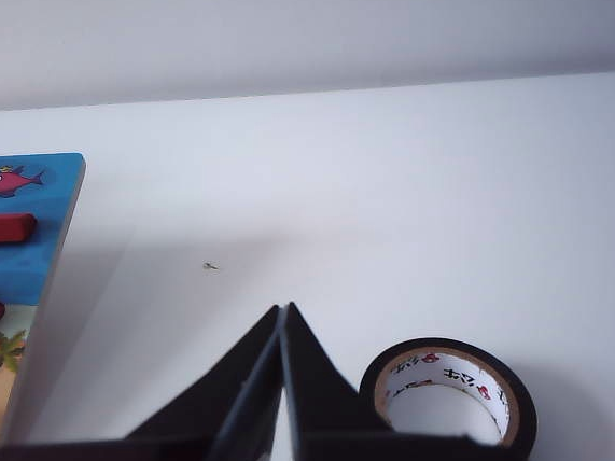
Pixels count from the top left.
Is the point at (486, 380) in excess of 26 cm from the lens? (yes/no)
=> No
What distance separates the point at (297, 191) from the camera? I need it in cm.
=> The point at (297, 191) is at a depth of 35.1 cm.
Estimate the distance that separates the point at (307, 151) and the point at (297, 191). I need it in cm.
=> From the point at (307, 151) to the point at (297, 191) it is 6.3 cm.
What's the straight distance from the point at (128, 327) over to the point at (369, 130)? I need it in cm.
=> The actual distance between the point at (128, 327) and the point at (369, 130) is close to 26.7 cm.
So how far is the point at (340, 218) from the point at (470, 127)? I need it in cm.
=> distance from the point at (340, 218) to the point at (470, 127) is roughly 17.4 cm
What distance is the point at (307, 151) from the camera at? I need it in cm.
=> The estimated depth of the point at (307, 151) from the camera is 40.2 cm.
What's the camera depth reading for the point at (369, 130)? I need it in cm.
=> The estimated depth of the point at (369, 130) from the camera is 42.8 cm.
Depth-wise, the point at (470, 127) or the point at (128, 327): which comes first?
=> Looking at the point at (470, 127) and the point at (128, 327), the camera sits closer to the point at (128, 327).
